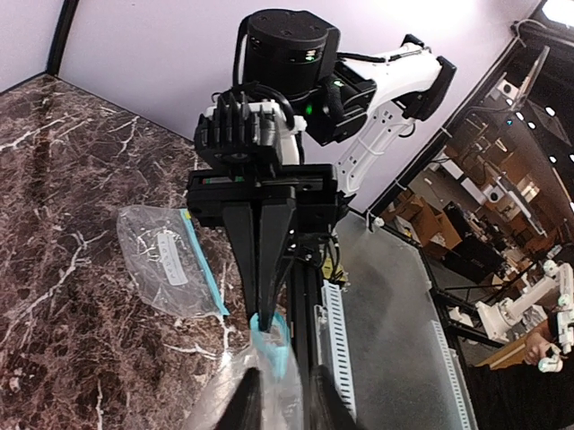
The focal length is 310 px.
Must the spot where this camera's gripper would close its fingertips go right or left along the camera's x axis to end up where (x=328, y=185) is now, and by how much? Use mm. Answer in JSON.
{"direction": "right", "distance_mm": 30}

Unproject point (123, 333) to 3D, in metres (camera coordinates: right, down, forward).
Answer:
(-0.188, 0.142, 0.321)

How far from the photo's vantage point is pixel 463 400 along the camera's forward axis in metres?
0.55

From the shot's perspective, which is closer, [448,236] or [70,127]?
[70,127]

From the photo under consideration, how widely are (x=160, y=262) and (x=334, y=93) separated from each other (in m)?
0.33

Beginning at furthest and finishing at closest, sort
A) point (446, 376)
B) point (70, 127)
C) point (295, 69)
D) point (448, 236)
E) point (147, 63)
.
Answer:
point (448, 236) → point (147, 63) → point (446, 376) → point (70, 127) → point (295, 69)

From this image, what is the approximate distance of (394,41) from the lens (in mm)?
603

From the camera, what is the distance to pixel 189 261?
0.45 metres

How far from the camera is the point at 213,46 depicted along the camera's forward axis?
62.1cm

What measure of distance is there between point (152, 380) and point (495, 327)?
1028 millimetres

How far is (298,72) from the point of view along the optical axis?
0.646ft

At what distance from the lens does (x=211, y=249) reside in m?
0.50

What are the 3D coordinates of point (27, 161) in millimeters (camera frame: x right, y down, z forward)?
(-419, -91, 387)

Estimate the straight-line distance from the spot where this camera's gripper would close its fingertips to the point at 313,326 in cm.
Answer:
42.9

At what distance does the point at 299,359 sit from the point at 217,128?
0.41 meters

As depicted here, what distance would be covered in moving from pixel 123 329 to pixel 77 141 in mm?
375

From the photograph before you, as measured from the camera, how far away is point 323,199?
0.684 ft

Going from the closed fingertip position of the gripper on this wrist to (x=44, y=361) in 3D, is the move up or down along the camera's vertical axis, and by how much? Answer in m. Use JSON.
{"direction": "down", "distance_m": 0.103}

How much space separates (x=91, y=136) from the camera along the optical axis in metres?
0.52

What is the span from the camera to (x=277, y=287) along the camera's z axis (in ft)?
0.66

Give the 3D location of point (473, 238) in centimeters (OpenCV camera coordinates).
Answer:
(219.5, 25.4, 300.9)

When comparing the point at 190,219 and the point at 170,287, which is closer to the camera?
the point at 170,287

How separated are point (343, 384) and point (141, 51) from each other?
818 mm

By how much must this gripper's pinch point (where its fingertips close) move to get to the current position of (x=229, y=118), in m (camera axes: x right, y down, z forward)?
(-0.023, -0.093, 0.026)

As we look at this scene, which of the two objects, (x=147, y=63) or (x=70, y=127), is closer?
(x=70, y=127)

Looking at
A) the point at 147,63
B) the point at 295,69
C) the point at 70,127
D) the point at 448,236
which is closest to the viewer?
the point at 295,69

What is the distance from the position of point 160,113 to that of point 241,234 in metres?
0.66
